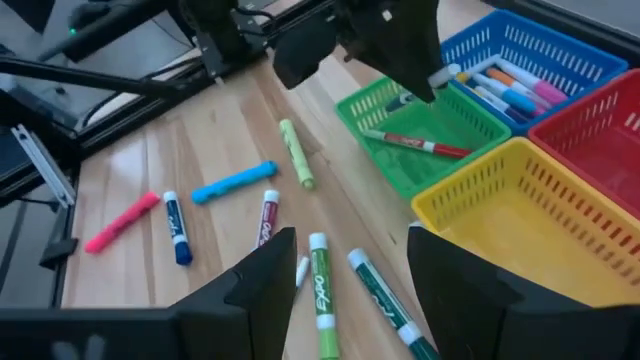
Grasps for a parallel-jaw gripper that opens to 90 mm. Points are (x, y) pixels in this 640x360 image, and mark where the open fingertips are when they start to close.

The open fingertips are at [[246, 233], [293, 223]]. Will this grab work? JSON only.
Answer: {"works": true}

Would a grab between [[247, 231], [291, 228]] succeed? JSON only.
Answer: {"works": true}

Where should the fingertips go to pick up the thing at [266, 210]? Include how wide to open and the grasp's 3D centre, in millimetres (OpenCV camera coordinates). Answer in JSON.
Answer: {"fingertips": [[257, 217], [285, 215]], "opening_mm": 36, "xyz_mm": [-59, 40, 380]}

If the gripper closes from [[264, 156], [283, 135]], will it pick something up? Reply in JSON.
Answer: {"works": false, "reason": "finger_hits_object"}

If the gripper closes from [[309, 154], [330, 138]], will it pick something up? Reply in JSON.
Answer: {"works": false, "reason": "misses"}

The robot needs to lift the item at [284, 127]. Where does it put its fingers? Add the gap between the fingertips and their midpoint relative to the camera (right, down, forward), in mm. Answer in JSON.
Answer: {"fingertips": [[285, 161], [311, 148]], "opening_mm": 37, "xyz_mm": [-30, -35, 421]}

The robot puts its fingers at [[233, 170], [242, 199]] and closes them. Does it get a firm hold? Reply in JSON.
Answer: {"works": true}

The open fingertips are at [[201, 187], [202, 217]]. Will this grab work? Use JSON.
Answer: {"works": false, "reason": "off_balance"}

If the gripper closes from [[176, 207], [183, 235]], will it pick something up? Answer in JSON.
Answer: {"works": false, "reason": "too_narrow"}

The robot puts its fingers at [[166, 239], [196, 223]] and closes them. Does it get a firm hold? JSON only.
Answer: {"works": true}

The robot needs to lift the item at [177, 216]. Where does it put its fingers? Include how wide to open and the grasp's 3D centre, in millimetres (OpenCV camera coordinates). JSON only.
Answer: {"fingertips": [[168, 235], [192, 219]], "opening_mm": 38, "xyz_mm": [-183, 58, 420]}

